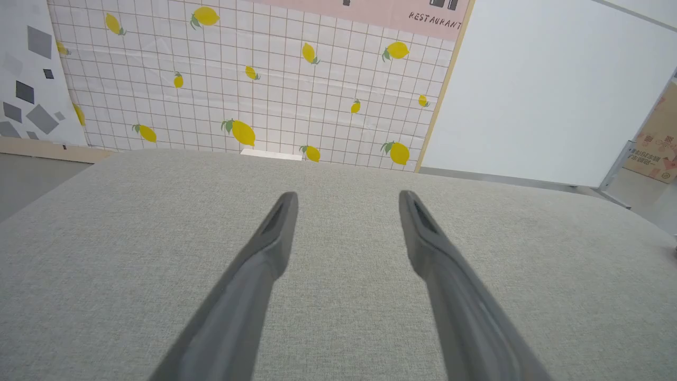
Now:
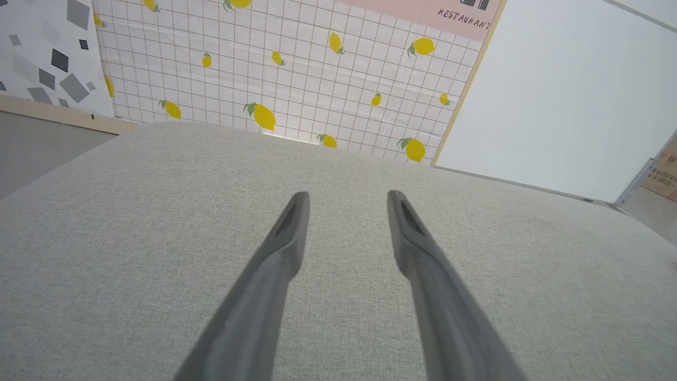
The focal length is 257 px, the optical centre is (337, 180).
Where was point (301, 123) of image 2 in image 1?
[282, 136]
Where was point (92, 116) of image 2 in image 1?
[64, 147]
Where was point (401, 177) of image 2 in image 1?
[383, 188]
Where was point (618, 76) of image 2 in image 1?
[590, 64]
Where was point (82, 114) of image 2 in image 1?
[53, 145]
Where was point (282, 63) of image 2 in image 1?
[257, 77]
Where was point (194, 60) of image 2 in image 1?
[165, 81]
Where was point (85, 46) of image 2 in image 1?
[50, 76]
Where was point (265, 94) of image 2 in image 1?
[242, 110]
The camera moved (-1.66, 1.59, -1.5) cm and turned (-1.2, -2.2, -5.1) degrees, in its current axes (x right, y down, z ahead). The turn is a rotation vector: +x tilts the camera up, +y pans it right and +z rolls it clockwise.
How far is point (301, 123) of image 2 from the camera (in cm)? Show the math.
In image 1: (282, 136)
Lens distortion: small
With the camera's turn undone = (282, 136) rotated by (1.2, 2.2, 5.1) degrees = (296, 127)
Parallax in x = 296 - 301 = -5 px, too small to triangulate
Estimated depth ≈ 95.7 cm
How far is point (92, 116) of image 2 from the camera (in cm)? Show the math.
In image 1: (64, 147)
Lens distortion: too large to triangulate
Estimated depth ≈ 96.2 cm
